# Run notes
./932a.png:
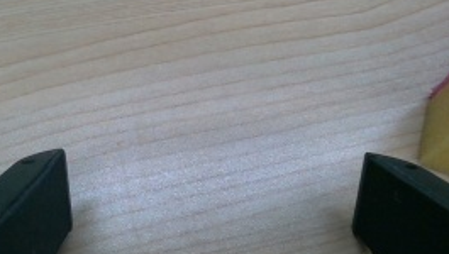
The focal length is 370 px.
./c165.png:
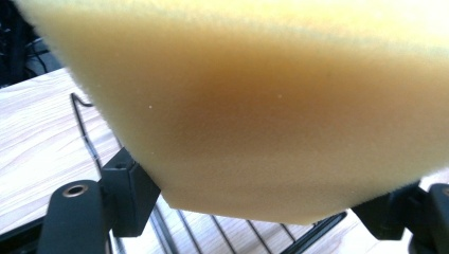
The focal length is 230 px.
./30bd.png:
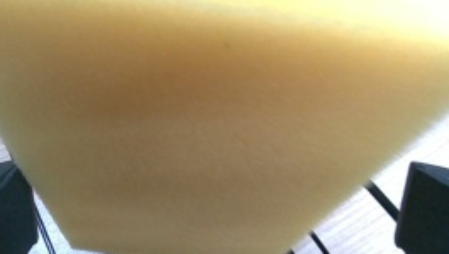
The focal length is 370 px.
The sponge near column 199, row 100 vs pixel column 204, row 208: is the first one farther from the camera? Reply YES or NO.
NO.
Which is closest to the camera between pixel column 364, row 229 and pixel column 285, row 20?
pixel column 285, row 20
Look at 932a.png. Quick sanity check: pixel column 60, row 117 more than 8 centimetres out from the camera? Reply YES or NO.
YES.
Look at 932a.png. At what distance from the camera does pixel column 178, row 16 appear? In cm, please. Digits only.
14
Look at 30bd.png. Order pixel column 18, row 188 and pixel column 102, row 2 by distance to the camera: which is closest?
pixel column 102, row 2
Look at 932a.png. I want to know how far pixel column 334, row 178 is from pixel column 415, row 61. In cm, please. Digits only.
6
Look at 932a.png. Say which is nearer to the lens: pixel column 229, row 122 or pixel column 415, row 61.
pixel column 229, row 122
